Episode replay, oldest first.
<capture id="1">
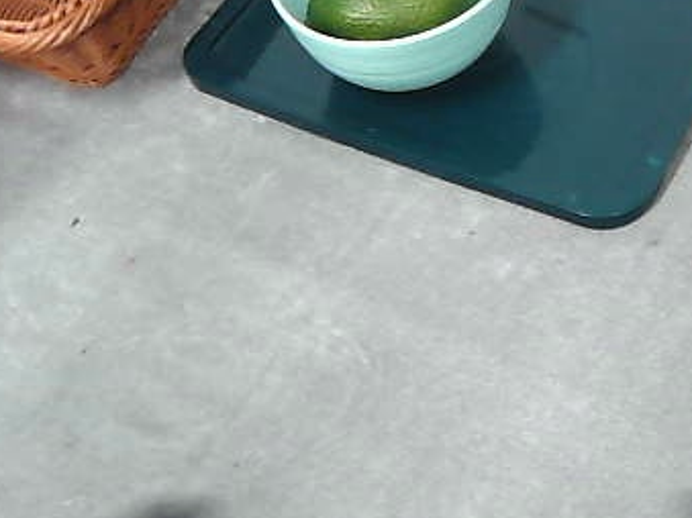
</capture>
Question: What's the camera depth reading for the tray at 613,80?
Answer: 17.2 inches.

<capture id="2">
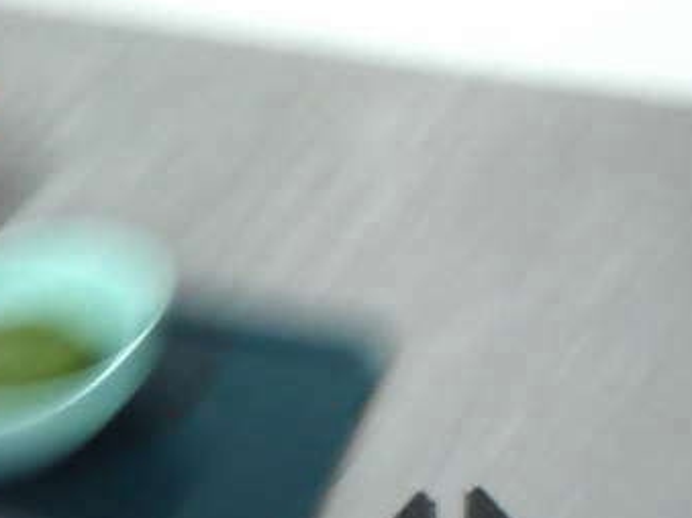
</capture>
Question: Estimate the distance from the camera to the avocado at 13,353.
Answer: 17.1 inches.

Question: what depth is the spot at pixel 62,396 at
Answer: 16.0 inches.

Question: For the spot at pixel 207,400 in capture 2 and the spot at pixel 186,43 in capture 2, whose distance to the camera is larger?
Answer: The spot at pixel 186,43 in capture 2.

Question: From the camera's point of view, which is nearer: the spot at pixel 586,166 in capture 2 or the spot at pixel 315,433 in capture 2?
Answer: The spot at pixel 315,433 in capture 2.

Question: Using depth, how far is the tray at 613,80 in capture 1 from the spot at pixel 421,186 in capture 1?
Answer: 4.2 inches.

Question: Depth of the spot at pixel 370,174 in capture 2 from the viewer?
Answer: 25.5 inches.

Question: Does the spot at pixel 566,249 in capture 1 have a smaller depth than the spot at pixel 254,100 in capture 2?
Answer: Yes.

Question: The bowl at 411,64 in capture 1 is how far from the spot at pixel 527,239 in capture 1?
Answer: 3.8 inches.

